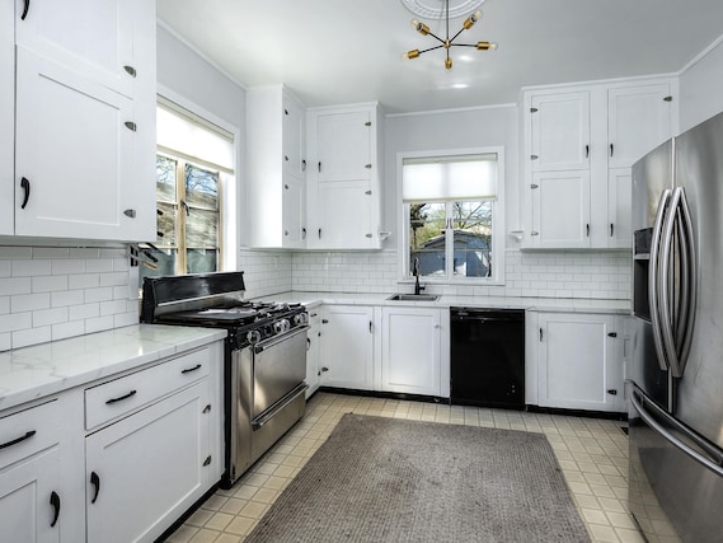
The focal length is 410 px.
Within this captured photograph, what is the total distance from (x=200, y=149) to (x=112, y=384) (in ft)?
6.58

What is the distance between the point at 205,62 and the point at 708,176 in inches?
119

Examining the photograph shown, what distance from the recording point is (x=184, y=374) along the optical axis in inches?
73.6

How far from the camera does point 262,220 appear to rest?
353 centimetres

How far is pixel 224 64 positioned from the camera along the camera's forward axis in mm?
3063

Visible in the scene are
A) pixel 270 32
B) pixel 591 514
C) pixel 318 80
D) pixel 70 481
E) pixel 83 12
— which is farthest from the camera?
pixel 318 80

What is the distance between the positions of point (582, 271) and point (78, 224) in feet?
12.7

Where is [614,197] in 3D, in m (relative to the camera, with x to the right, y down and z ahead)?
(2.08, -0.61, 3.40)

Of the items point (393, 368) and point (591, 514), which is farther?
point (393, 368)

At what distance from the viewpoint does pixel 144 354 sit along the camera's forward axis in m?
1.61

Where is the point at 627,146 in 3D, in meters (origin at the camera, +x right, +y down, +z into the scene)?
(2.17, -1.02, 3.38)

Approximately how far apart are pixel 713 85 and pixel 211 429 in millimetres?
3902

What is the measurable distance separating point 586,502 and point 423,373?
1.59m

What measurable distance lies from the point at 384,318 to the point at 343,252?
101 centimetres

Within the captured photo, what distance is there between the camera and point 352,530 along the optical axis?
1.90m

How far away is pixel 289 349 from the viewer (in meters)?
2.79

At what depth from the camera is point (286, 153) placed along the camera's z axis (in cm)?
358

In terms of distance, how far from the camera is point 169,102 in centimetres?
258

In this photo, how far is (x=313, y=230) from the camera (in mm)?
4032

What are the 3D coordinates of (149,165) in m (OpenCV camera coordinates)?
(-1.03, -0.51, 1.94)

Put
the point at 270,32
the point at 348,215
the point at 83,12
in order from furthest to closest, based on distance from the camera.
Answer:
1. the point at 348,215
2. the point at 270,32
3. the point at 83,12

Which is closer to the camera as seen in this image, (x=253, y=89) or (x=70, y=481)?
(x=70, y=481)

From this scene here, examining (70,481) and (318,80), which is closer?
(70,481)
